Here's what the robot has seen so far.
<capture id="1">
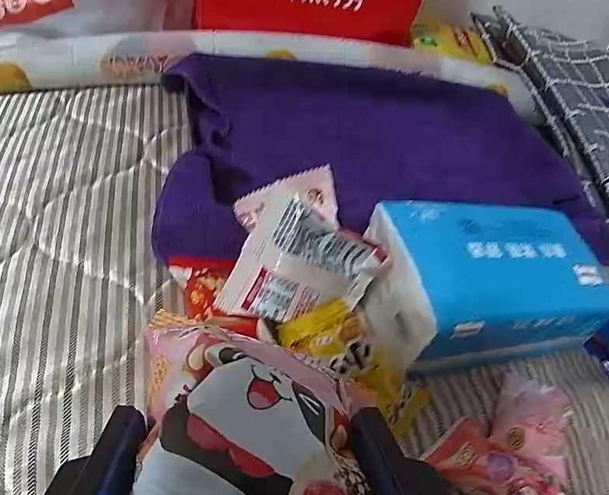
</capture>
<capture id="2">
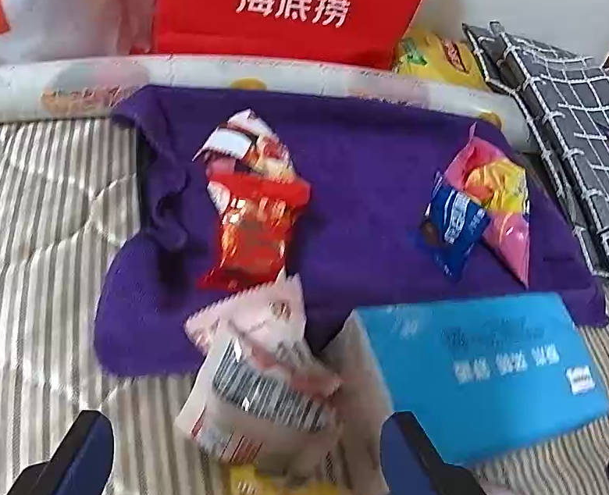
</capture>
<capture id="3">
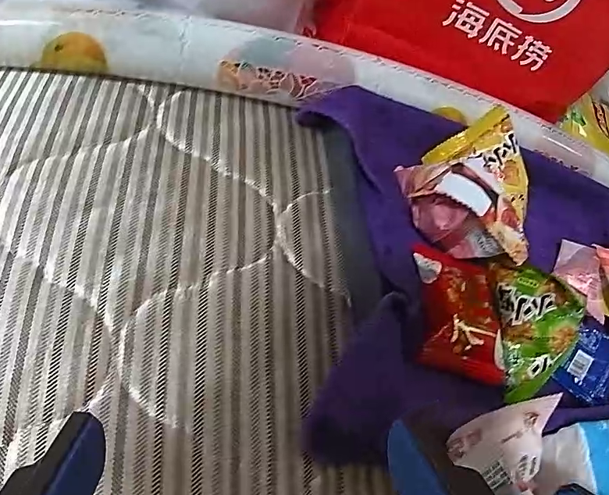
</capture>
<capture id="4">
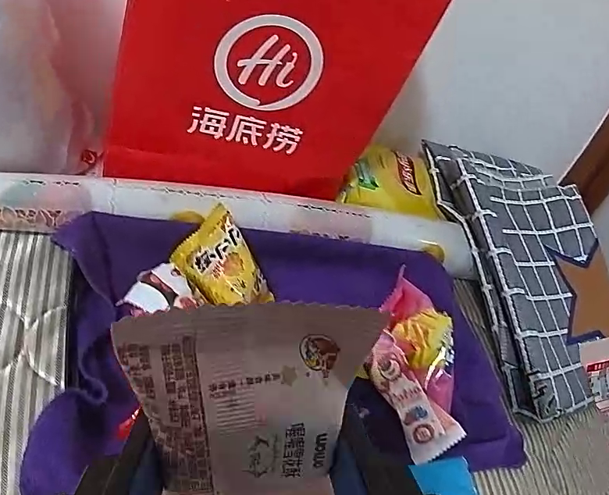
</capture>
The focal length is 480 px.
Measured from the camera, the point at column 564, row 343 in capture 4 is 0.485 meters away.
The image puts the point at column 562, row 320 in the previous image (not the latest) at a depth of 0.232 meters.
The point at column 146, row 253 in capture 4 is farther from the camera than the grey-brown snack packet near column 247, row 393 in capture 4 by 0.265 meters.
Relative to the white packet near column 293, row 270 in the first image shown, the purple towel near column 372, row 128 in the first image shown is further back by 0.192 meters.
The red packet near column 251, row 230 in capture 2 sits 0.256 meters from the camera.
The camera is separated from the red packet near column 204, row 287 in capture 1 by 0.243 meters.
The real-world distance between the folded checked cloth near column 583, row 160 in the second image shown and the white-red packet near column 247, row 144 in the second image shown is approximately 0.334 meters.
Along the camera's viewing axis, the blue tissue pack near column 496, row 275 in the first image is 0.242 meters out.
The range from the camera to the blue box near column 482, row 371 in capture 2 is 0.218 meters.
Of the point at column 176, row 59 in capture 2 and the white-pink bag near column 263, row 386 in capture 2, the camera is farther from the point at column 176, row 59 in capture 2.
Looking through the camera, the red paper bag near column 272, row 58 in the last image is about 0.352 meters away.
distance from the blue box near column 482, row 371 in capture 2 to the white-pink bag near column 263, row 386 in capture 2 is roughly 0.108 meters
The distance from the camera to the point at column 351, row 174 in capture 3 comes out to 0.257 meters.
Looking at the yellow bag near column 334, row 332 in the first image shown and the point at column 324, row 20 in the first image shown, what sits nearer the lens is the yellow bag near column 334, row 332 in the first image shown.
